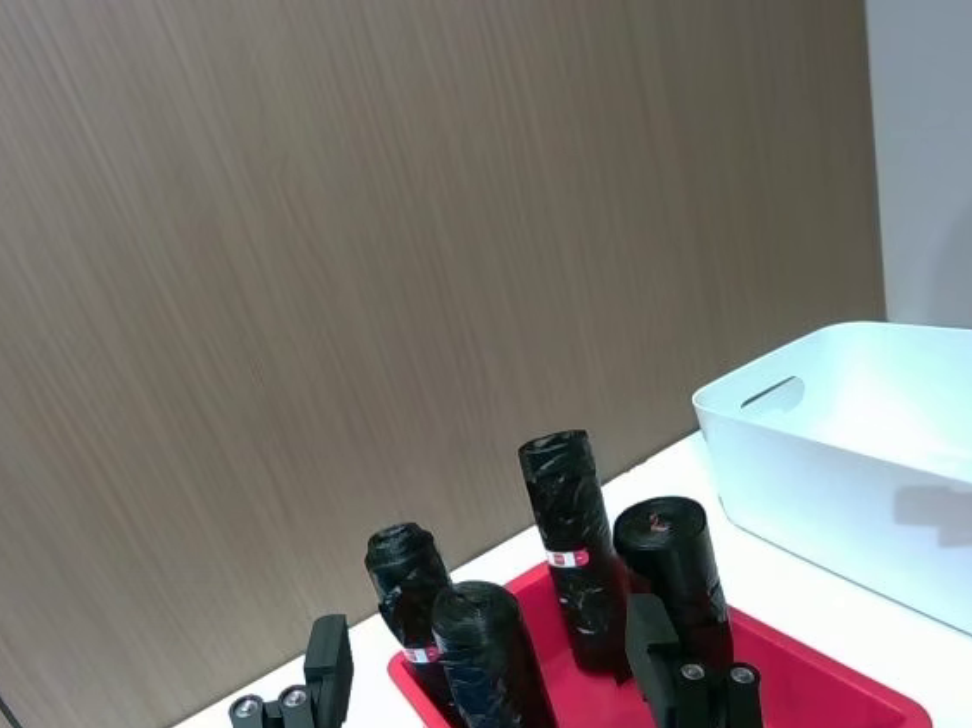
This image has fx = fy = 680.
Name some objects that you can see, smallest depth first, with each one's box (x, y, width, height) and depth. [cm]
1. black plastic bag roll: [615, 497, 119, 178], 30.8 cm
2. black plastic bag roll: [364, 523, 92, 195], 37.7 cm
3. black plastic bag roll: [518, 430, 110, 246], 42.2 cm

